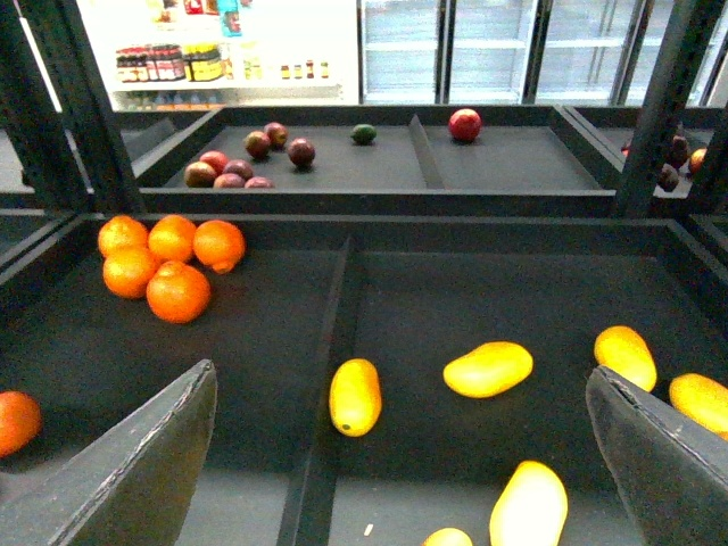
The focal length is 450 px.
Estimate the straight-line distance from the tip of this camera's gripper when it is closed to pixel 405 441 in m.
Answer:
0.491

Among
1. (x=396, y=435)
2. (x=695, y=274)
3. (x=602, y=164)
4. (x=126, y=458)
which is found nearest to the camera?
(x=126, y=458)

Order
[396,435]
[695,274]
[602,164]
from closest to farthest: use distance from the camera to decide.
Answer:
[396,435], [695,274], [602,164]

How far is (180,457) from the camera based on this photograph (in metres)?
0.083

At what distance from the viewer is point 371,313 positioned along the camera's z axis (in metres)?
0.768

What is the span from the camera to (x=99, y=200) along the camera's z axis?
3.006ft

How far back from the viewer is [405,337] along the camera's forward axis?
2.350ft

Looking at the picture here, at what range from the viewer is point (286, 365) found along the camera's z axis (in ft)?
2.182

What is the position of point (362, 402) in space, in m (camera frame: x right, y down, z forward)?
(-0.003, 0.149, 0.548)

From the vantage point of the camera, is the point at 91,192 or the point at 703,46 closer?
the point at 703,46

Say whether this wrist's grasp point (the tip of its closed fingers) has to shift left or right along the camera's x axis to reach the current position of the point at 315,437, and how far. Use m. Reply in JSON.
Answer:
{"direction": "left", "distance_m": 0.063}

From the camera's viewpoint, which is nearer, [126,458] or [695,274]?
[126,458]

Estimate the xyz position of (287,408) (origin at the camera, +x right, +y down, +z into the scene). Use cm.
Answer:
(-10.2, 17.2, 59.8)

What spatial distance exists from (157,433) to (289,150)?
4.363 feet

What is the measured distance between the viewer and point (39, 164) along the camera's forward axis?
85.4 cm

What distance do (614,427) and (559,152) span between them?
1452 mm

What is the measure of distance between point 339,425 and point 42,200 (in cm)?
79.1

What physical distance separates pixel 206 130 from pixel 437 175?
0.836 meters

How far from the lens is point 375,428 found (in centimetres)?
57.1

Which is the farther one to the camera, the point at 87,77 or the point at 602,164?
the point at 602,164

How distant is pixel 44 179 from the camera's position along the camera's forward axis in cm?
87.0

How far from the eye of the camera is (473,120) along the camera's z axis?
144.2 centimetres

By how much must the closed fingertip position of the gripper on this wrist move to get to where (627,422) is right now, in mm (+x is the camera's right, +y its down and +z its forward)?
(43, 5, -14)

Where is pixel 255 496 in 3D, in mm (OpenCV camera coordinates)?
(-119, 239, 492)

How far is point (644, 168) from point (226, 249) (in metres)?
0.763

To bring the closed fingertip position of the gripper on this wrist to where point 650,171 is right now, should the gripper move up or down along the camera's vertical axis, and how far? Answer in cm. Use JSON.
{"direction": "up", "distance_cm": 21.2}

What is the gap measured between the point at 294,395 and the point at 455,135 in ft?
3.746
